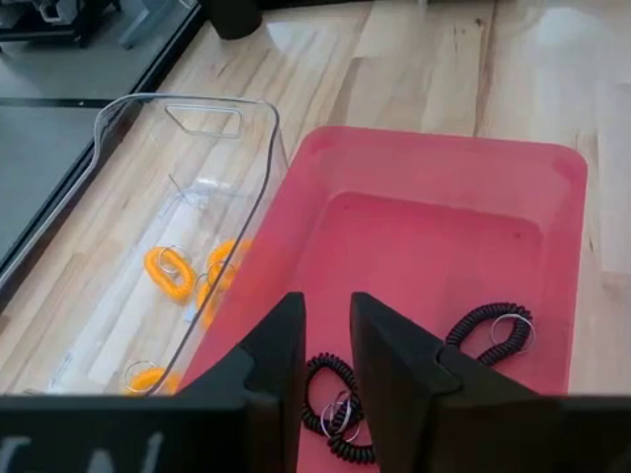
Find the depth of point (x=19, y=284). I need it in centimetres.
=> 40.0 centimetres
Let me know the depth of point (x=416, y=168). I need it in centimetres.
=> 32.6 centimetres
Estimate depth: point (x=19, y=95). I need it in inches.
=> 104.0 inches
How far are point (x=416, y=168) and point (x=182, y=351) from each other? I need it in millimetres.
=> 226 millimetres
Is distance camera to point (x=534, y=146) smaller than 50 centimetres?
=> yep
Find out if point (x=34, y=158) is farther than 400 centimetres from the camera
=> nope
